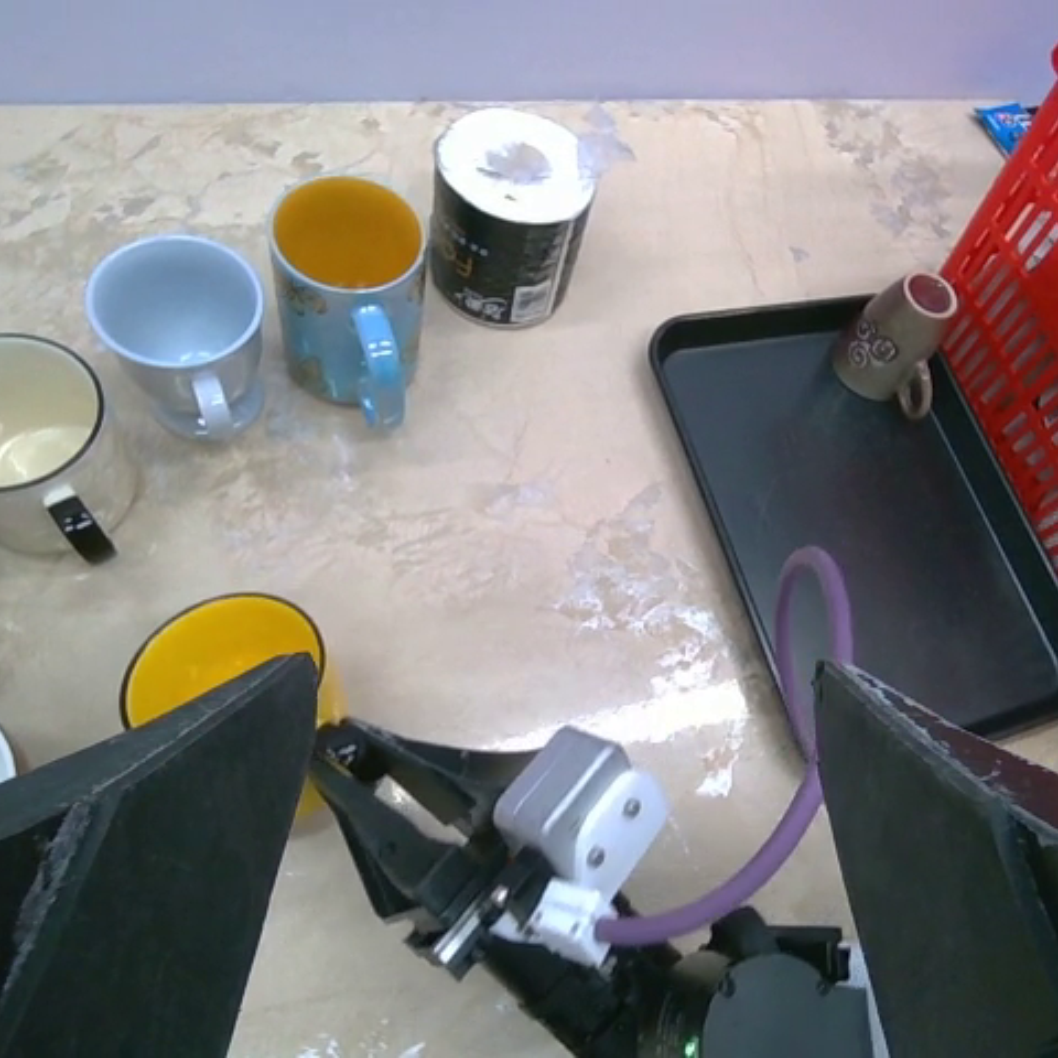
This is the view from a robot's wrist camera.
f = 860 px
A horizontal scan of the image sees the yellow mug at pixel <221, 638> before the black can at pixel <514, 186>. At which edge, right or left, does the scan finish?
right
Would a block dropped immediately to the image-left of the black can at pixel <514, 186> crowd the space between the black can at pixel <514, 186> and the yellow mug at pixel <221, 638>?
yes
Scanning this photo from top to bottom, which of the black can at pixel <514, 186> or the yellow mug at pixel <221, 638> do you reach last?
the yellow mug
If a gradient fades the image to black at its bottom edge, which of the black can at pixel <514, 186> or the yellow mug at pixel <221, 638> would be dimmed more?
the yellow mug
